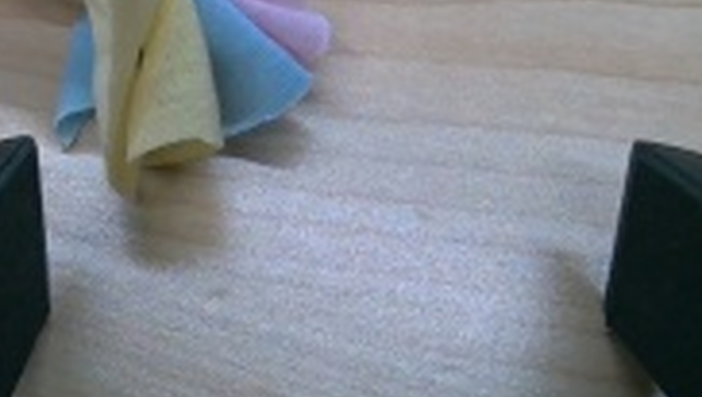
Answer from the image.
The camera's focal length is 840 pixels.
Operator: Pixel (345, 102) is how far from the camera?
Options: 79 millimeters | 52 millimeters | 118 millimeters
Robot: 118 millimeters
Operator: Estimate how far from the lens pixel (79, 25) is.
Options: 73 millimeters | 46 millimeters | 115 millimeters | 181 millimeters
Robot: 115 millimeters
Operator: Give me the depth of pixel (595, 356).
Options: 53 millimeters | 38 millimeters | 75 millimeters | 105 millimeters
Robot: 105 millimeters
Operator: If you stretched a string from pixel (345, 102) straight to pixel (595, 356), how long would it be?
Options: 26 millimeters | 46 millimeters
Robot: 46 millimeters
